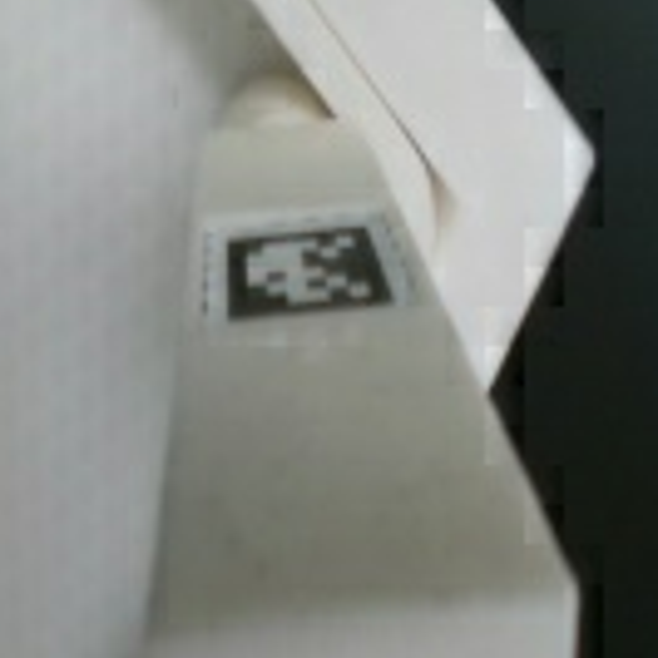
Looking at this photo, what's the depth of pixel (467, 299) (centimetres)? Digits only.
16.9
Can you estimate how far pixel (462, 645) is from pixel (576, 279) (centimetres)? Digits only.
14.4
At what distance from the camera does pixel (324, 645) appear (centimetres)? Digits only.
6.7
In three-dimensional space, how far apart are pixel (126, 294) and pixel (136, 180) (centimetres)? Digits only.
1.6
Measure pixel (338, 66) to pixel (467, 299), straight line. (in centimetres) Digits only.
4.0
For this image, determine the depth of pixel (576, 279). (in centimetres) Digits only.
20.2
